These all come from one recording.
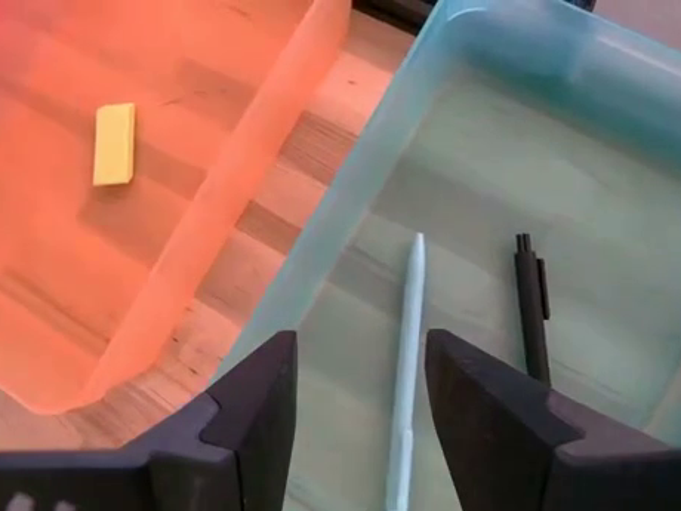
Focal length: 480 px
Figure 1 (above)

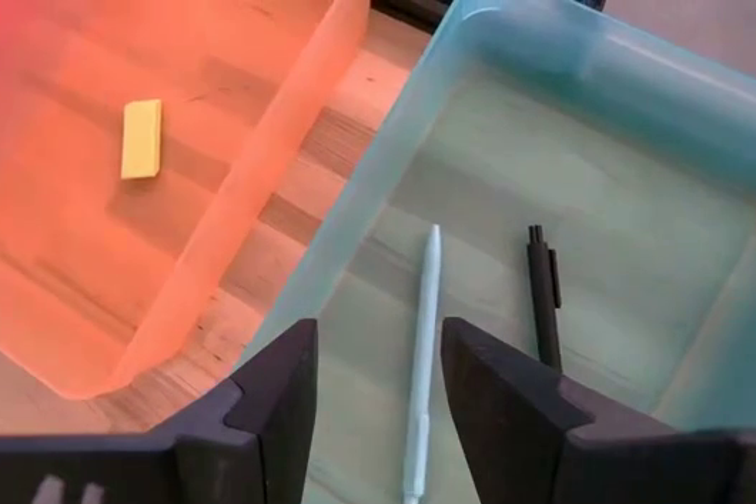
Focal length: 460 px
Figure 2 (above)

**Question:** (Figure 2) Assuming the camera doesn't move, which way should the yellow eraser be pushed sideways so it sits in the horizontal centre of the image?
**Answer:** right

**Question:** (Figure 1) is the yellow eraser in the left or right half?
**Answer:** left

